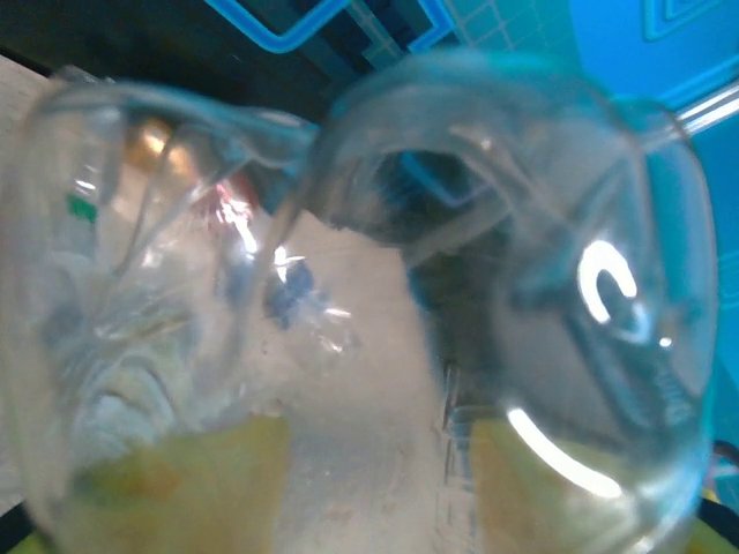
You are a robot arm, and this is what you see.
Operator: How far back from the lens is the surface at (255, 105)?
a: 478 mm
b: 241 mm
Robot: a
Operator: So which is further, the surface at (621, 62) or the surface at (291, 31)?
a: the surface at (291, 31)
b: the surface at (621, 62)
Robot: b
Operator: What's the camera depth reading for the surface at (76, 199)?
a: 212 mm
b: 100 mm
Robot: a
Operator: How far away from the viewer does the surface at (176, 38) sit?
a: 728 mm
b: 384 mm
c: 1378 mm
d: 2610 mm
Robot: b
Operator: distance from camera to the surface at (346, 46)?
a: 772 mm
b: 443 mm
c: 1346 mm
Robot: b
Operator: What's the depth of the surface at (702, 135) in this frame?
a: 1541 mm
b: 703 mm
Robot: b
